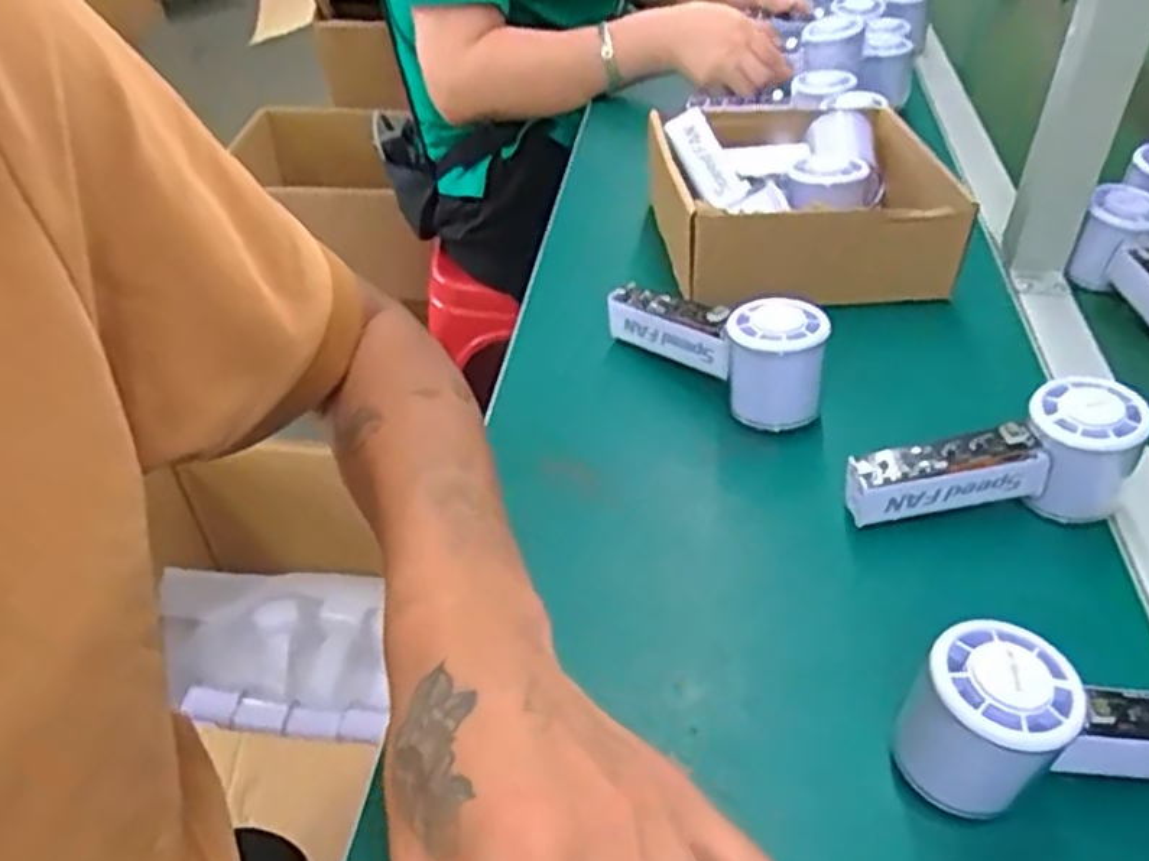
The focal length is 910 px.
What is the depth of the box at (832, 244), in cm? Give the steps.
Edges: (650, 207), (978, 207)
True size ≈ 23.9 cm
Size in pixels = 978 − 650 = 328 px
Depth = focal length × true size / size in pixels = 910 × 23.9 / 328 = 66.3 cm
